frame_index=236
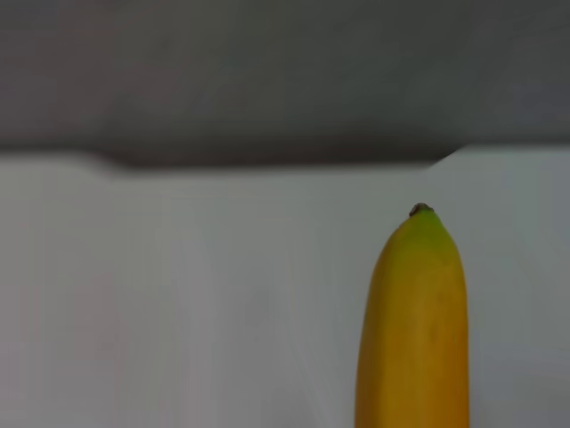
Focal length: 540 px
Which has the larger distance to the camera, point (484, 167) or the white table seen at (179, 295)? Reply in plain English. Farther: point (484, 167)
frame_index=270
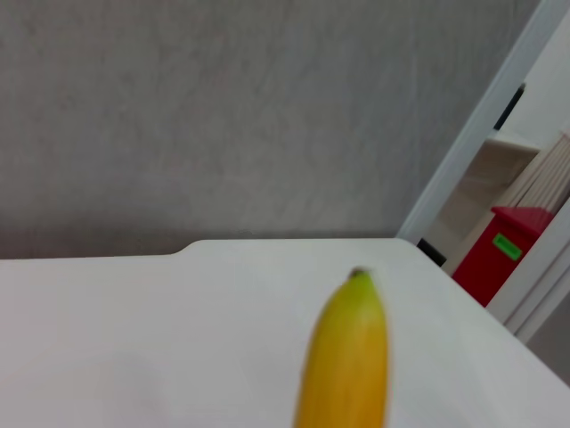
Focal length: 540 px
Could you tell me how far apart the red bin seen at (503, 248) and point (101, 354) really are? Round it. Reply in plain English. roughly 213cm
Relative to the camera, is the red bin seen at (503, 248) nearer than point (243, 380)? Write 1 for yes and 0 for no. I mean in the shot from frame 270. 0
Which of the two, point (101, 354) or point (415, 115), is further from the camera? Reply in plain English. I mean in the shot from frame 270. Farther: point (415, 115)
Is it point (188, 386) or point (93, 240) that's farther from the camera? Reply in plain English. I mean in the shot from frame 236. Point (93, 240) is the more distant one.
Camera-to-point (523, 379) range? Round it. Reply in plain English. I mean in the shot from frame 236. Estimated at 42cm.
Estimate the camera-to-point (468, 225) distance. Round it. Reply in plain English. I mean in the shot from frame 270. Roughly 304cm from the viewpoint.
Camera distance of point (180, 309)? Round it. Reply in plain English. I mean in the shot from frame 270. 48cm.
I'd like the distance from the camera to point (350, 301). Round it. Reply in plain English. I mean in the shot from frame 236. It's 43cm away.
